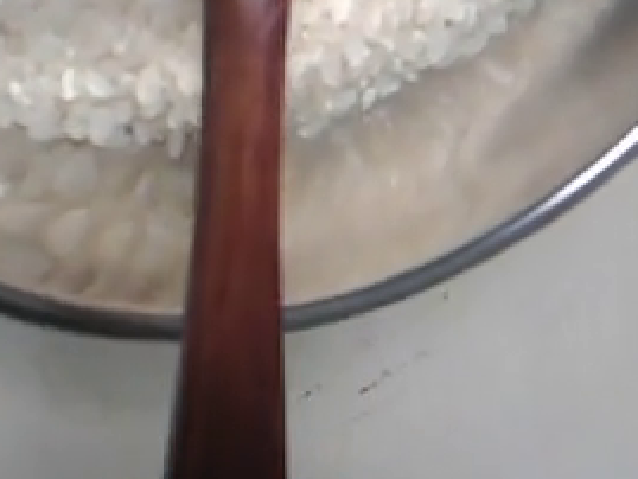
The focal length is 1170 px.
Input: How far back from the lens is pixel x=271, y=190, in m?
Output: 0.111
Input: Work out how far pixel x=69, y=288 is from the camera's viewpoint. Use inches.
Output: 4.9
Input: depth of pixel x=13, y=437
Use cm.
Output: 20.6
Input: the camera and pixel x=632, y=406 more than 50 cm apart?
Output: No
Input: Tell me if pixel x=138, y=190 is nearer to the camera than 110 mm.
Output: No
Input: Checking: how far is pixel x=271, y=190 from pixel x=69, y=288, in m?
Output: 0.028
